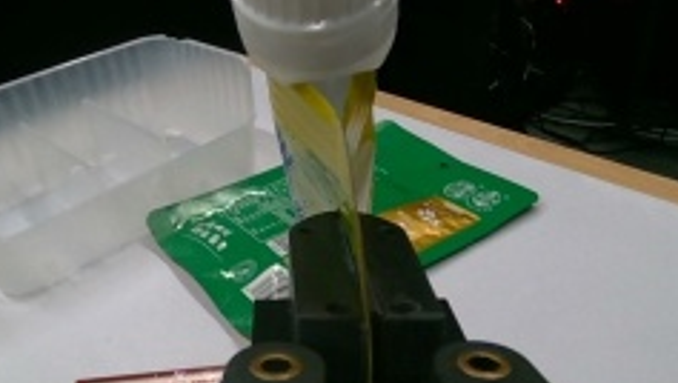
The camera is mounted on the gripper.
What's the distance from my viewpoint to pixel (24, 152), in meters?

It's 0.49 m away.

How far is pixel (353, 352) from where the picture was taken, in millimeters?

Somewhere near 77 mm.

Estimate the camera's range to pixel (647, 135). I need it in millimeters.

Pixel (647, 135) sits about 1867 mm away.

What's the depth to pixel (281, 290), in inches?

About 14 in.

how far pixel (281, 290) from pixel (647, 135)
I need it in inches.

My estimate is 70 in.

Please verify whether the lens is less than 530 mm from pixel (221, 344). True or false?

True.

